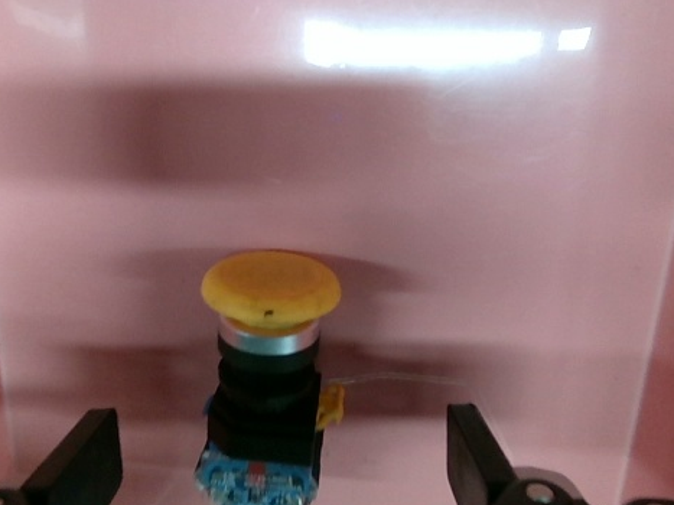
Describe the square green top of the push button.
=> The push button's top is actually round and yellow, not square and green.
How far back from the lens is the surface at (171,142)?
=> 16.7 cm
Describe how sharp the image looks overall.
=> Slightly soft and grainy
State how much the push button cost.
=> Can't tell from the photo
depth of the round orange cap near (272,287)
=> 16.4 cm
